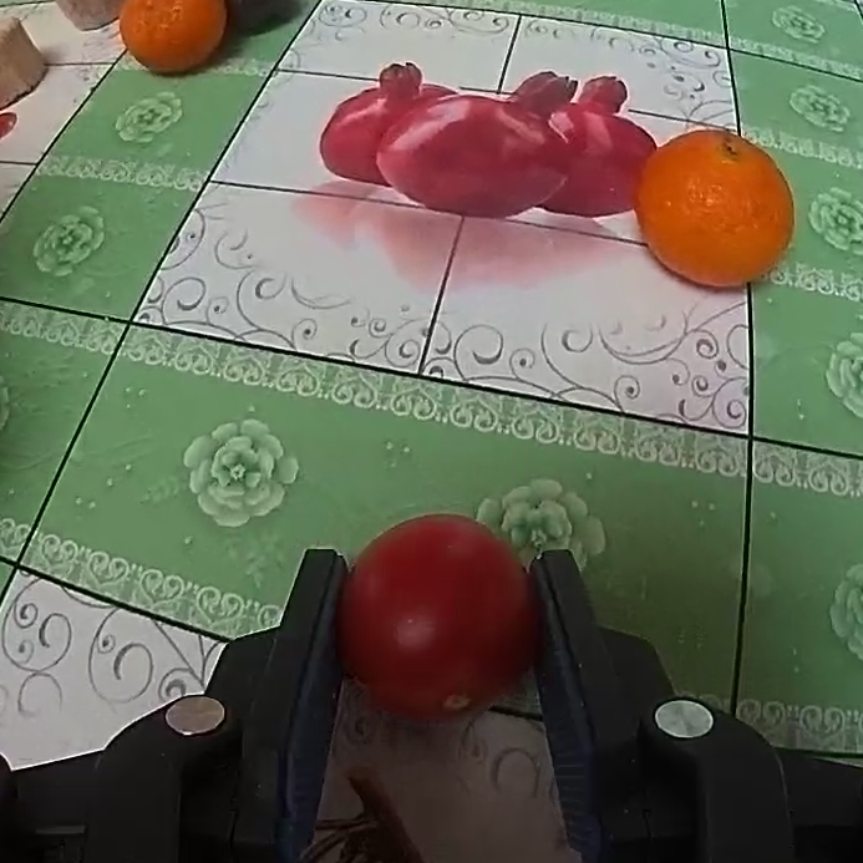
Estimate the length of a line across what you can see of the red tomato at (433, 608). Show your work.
Actual span ~ 2.9 cm
Endpoints: (410, 519), (461, 714)
Span in pixels = sqrt((461 - 410)**2 + (714 - 519)**2) = 202 px
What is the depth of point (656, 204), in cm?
15.3
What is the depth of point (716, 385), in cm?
14.8
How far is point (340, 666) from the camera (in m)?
0.105
